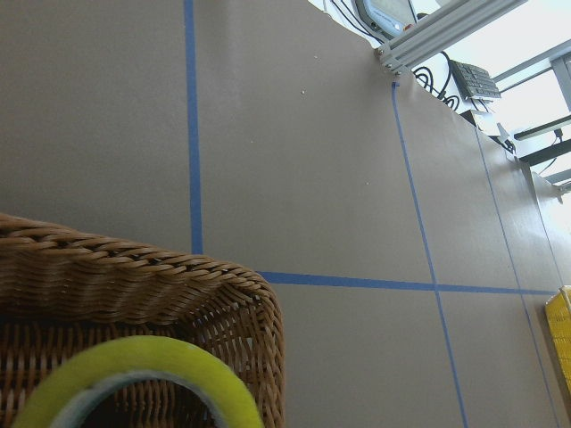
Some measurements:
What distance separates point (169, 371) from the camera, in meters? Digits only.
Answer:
0.168
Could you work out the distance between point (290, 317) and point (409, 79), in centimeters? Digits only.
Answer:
56.6
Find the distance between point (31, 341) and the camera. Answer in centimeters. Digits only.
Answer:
21.8
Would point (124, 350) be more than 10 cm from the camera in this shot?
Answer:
yes
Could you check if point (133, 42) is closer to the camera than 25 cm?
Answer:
no
